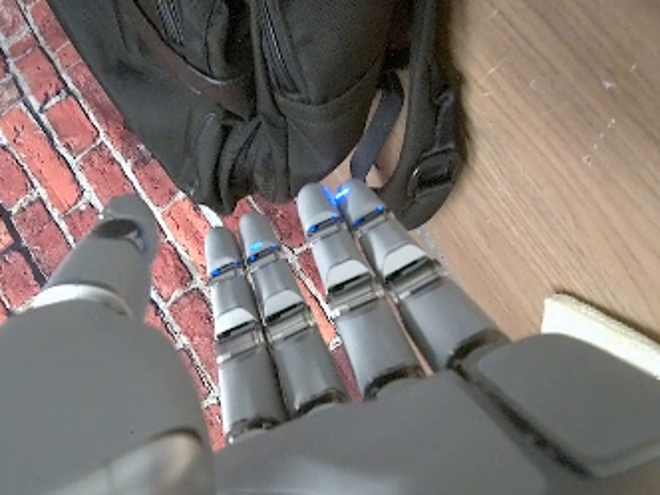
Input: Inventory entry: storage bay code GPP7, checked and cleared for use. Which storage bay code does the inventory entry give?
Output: GPP7
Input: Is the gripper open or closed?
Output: The gripper is open.
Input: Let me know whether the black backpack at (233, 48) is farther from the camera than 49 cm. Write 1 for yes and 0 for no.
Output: 0
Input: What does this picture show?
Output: A grey robotic hand reaches toward a black bag with straps, which rests where a red brick-patterned surface meets a wood-grain one.
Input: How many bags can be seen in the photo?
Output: There is one bag.
